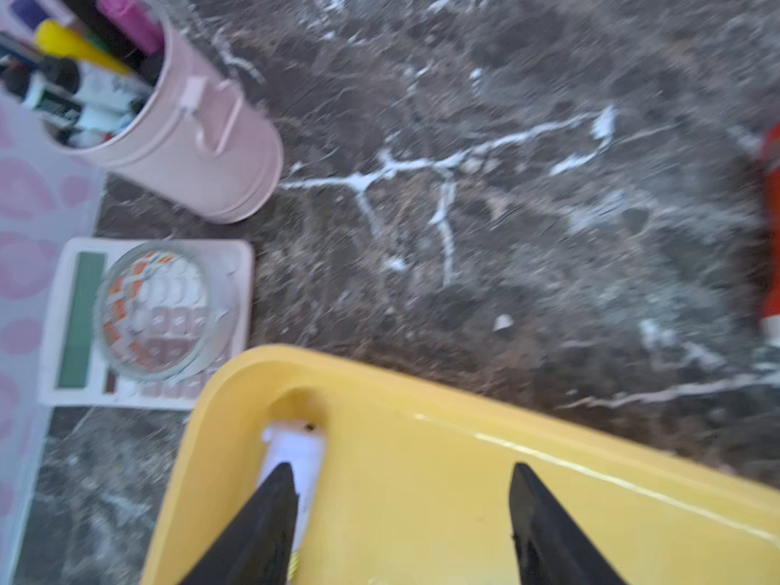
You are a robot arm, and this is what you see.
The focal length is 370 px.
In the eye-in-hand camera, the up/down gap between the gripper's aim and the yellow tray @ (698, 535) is 117 mm down.
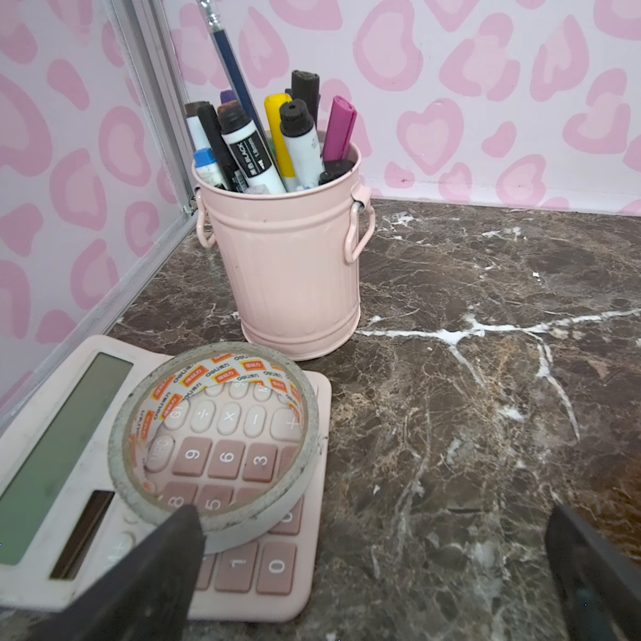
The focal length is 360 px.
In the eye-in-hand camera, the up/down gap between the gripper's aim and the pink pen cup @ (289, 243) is 35 mm up.
